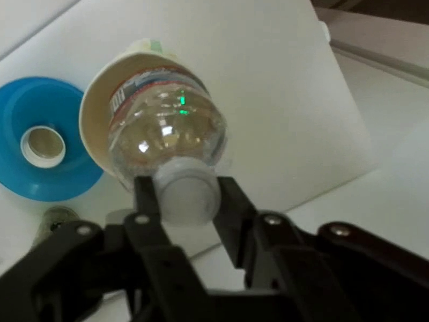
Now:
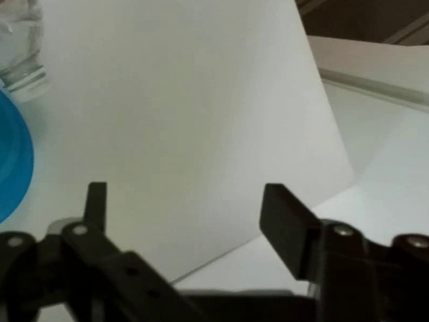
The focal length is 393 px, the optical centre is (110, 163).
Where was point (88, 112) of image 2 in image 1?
hidden
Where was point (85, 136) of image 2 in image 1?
hidden
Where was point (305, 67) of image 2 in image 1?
[331, 67]
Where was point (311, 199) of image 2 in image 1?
[342, 177]
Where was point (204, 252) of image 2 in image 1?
hidden
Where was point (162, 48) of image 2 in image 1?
[207, 58]
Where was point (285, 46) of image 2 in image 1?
[312, 51]
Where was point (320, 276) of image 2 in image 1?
on the gripper
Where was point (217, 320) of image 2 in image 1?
on the gripper
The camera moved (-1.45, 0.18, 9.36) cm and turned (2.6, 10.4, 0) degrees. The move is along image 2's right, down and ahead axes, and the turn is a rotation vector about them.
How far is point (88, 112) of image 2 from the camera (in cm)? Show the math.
In image 1: hidden, so can't triangulate
Depth by eye ≈ 28.8 cm
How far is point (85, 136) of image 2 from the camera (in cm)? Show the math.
In image 1: hidden, so can't triangulate
Depth by eye ≈ 29.4 cm
